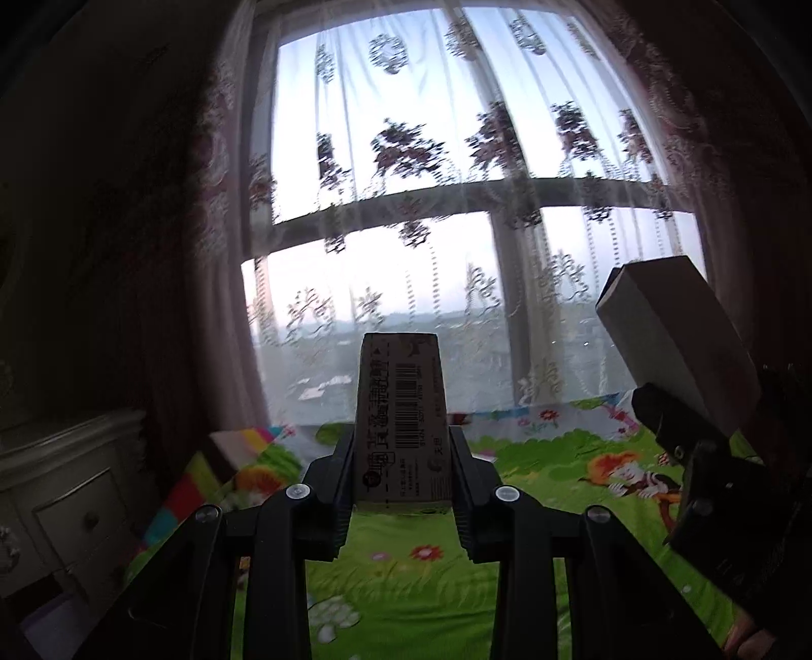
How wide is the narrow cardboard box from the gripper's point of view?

I'd estimate 0.033 m.

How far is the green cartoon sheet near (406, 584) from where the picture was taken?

0.274 m, roughly.

